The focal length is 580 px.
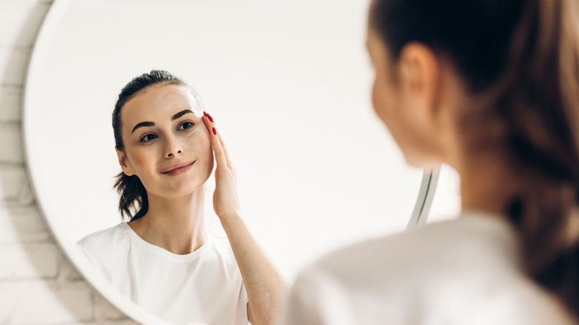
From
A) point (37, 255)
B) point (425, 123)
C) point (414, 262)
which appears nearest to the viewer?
point (414, 262)

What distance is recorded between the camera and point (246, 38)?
1058mm

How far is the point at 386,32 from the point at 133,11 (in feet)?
2.11

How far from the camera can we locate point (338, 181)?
44.9 inches

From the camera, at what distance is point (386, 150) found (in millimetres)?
1190

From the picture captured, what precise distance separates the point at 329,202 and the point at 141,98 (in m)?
0.41

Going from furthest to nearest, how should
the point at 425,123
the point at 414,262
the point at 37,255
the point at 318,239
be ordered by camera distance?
the point at 318,239
the point at 37,255
the point at 425,123
the point at 414,262

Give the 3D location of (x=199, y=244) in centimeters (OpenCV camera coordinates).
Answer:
(-15, 14, 99)

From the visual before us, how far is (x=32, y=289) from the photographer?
877 mm

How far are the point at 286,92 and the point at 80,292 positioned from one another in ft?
1.66

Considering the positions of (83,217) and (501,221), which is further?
(83,217)

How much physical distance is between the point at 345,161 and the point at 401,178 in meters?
0.13

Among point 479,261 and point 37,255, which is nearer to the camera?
point 479,261

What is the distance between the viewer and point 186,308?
37.9 inches

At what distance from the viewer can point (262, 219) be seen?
41.3 inches

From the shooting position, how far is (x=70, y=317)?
0.89 meters

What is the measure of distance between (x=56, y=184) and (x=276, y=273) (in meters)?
0.40

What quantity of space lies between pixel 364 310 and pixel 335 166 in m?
0.80

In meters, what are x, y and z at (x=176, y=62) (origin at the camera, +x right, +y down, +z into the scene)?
(-0.19, -0.17, 0.98)

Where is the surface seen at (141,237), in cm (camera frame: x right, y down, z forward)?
(-24, 12, 94)

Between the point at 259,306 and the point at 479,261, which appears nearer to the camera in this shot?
the point at 479,261

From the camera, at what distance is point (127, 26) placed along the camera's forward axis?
956 mm

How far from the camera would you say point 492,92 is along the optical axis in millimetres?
371
